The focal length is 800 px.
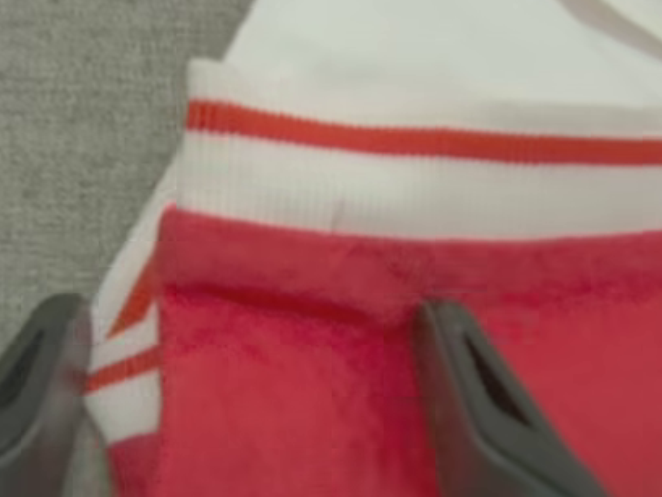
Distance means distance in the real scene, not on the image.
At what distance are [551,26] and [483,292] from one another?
0.050 metres

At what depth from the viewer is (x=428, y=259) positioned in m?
0.106

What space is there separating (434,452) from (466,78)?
0.186ft

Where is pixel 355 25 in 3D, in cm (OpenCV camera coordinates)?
(0.3, -3.2, 11.8)

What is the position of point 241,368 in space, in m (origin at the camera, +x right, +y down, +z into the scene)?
(-0.011, 0.015, 0.097)

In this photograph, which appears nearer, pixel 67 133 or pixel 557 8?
pixel 67 133

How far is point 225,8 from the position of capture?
137mm

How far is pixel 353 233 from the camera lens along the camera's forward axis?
102mm

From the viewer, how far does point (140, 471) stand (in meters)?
0.089

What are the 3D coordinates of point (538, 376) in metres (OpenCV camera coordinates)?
(0.027, 0.017, 0.109)

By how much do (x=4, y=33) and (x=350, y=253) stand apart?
6.7 cm

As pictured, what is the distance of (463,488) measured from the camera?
85 millimetres

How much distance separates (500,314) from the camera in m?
0.113

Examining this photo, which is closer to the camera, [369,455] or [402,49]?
[369,455]

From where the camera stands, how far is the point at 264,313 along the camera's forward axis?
0.336 feet

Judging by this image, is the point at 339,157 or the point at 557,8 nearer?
the point at 339,157

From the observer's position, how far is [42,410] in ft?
0.260

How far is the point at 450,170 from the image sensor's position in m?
0.108

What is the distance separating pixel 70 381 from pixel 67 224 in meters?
0.026

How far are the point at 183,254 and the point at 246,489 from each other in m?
0.029
